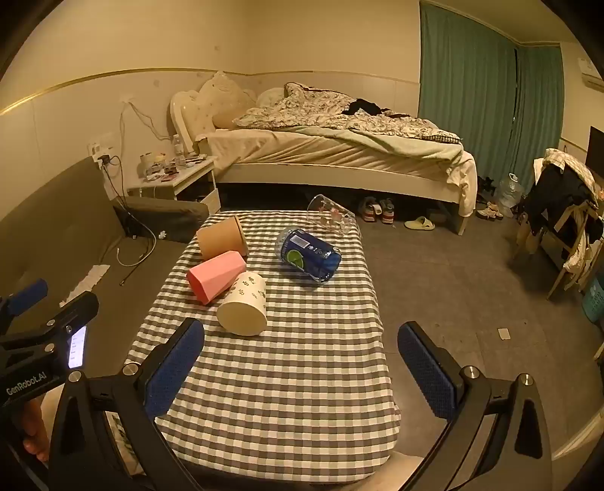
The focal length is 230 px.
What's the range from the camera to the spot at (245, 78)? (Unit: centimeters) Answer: About 217.8 centimeters.
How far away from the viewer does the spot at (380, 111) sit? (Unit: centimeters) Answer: Approximately 173.7 centimeters.
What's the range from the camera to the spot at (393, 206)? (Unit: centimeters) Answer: Depth: 154.5 centimeters.
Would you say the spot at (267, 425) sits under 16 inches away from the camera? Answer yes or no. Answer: yes
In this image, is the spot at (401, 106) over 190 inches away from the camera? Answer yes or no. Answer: no
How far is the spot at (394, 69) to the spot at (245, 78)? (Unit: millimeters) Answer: Somewhere around 1800 millimeters.
